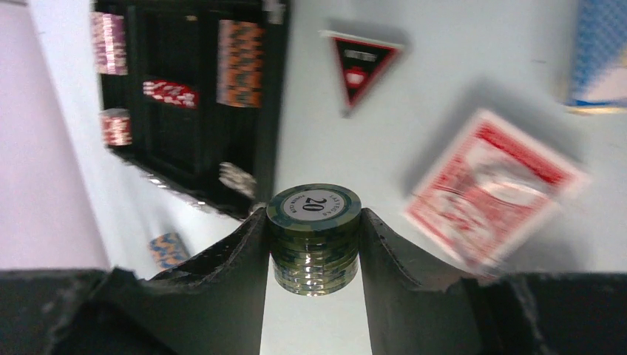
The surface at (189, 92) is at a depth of thirty-three centimetres.
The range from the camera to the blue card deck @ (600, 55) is fifteen centimetres.
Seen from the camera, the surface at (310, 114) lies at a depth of twenty-eight centimetres.
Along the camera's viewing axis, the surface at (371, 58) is twenty-three centimetres out.
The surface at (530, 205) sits eighteen centimetres from the camera.
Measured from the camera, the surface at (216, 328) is seven centimetres away.
